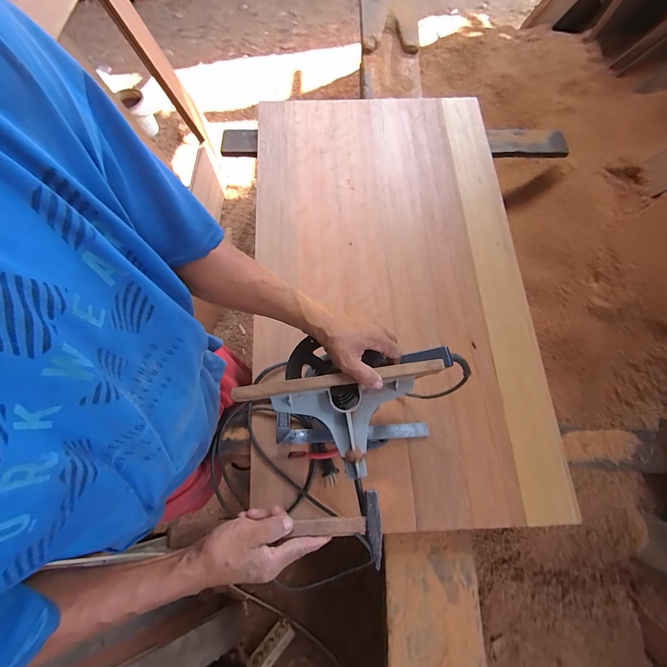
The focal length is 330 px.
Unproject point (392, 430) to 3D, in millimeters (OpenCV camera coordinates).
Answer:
(119, 195, 671)

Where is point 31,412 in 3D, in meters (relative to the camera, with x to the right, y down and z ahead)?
(-0.200, 0.052, 0.222)

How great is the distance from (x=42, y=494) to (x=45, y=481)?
0.038 feet

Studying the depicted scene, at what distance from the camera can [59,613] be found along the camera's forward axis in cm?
32.2

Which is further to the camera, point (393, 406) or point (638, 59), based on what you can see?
point (638, 59)

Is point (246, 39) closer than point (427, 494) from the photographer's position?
No

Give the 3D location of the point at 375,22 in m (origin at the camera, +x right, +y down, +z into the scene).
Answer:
(0.136, -1.001, 1.076)

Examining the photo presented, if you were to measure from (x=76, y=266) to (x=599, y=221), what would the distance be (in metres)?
1.12

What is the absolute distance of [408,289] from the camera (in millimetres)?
784

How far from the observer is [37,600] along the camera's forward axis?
31.0 centimetres

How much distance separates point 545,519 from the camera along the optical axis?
23.99 inches

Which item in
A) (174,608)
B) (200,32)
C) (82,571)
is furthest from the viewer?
(200,32)

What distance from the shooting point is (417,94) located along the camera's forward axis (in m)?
0.98

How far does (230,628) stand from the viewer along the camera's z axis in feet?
3.38

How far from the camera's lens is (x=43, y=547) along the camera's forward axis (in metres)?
0.26

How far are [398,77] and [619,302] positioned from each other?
893 mm

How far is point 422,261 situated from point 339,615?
117.0 centimetres

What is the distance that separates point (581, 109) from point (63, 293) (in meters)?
1.48

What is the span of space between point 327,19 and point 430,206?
85.50 inches

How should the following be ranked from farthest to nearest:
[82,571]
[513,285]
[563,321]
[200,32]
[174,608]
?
1. [200,32]
2. [174,608]
3. [563,321]
4. [513,285]
5. [82,571]

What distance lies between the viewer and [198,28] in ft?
6.49

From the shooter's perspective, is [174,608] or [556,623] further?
[174,608]

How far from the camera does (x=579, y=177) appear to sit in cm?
95.8
